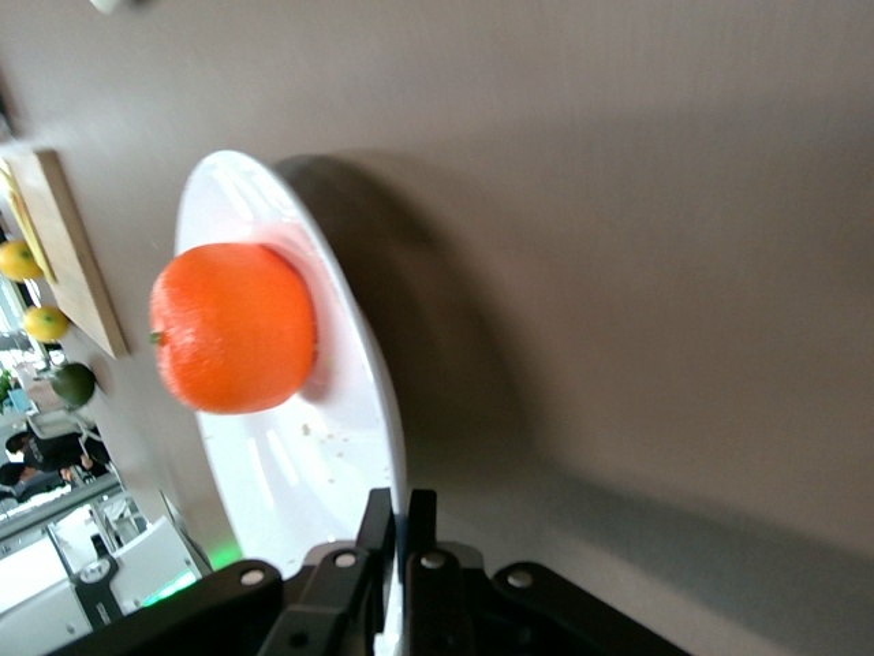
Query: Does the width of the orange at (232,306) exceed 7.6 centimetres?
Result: nope
